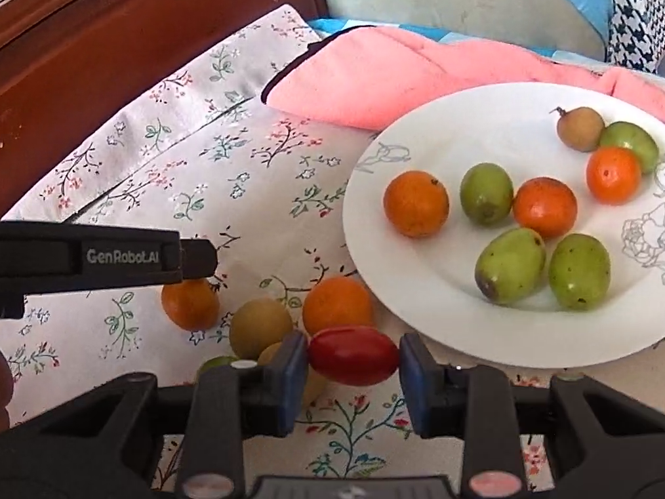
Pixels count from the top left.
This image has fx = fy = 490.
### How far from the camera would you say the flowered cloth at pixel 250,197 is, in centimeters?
30.8 cm.

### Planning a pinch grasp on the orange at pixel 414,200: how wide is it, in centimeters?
3.3 cm.

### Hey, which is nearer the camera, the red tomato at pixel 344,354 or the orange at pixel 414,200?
The red tomato.

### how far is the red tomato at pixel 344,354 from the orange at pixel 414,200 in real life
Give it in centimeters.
11.2 cm.

